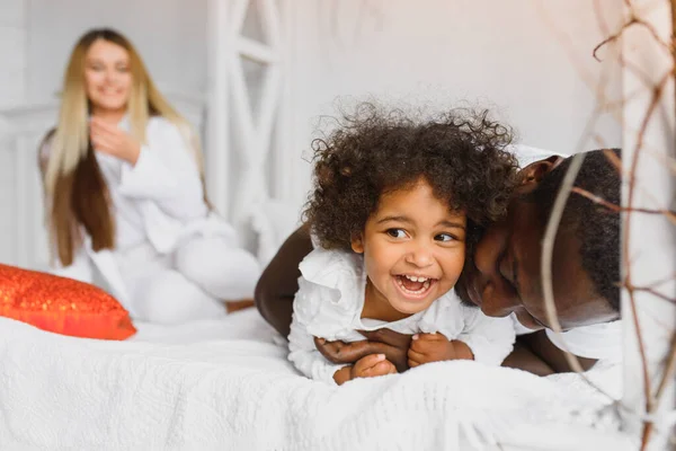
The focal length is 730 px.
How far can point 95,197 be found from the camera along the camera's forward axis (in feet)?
6.49

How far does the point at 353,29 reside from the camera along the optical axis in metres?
2.41

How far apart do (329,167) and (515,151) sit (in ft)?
1.03

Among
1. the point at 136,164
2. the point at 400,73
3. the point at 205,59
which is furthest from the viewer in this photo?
the point at 205,59

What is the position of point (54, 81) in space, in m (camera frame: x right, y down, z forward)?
(-1.14, -0.58, 2.94)

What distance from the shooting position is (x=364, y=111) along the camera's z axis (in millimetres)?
1106

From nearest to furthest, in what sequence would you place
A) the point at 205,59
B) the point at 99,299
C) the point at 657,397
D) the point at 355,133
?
the point at 657,397 < the point at 355,133 < the point at 99,299 < the point at 205,59

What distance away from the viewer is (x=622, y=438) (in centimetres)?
63

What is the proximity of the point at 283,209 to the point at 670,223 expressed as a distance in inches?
70.9

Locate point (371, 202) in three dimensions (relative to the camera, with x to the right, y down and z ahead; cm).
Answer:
(5, -3, 99)

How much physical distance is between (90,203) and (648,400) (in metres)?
1.68

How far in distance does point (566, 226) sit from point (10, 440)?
0.88 metres

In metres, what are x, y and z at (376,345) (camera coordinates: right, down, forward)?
(0.06, 0.18, 1.09)

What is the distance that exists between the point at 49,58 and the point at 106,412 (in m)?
2.33

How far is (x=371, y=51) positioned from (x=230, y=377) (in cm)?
166

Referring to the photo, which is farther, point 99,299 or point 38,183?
point 38,183

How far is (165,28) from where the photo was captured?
278cm

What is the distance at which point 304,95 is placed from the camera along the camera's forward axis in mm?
2520

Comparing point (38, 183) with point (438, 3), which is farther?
point (38, 183)

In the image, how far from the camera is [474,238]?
100 cm

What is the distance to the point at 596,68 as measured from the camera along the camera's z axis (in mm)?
1825

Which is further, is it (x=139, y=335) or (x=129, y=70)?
(x=129, y=70)

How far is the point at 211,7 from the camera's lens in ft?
7.30
